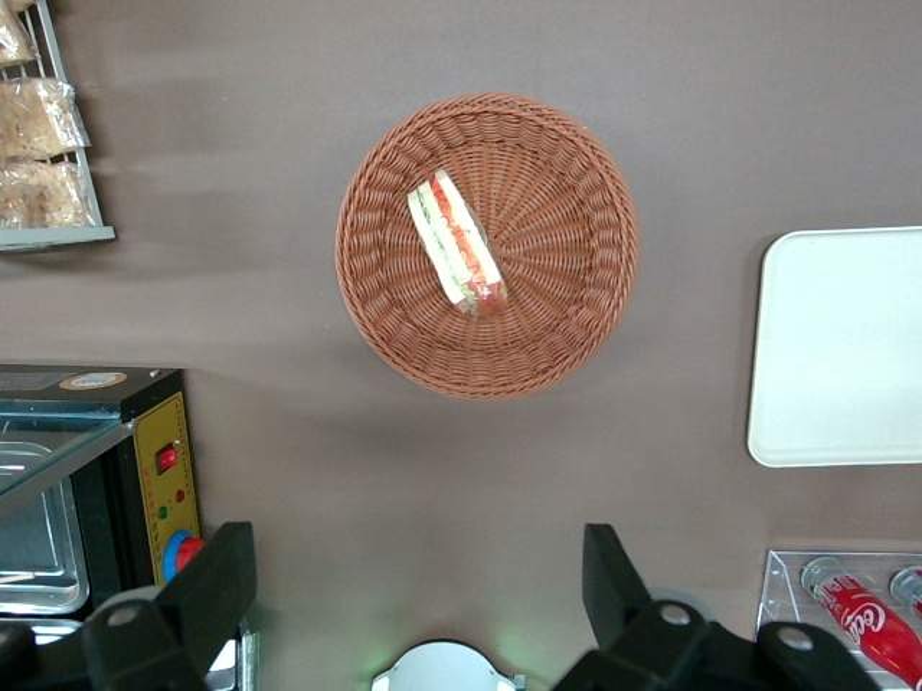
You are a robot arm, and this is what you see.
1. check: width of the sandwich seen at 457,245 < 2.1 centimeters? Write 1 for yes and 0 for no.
0
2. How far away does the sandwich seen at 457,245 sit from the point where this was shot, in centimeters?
49.4
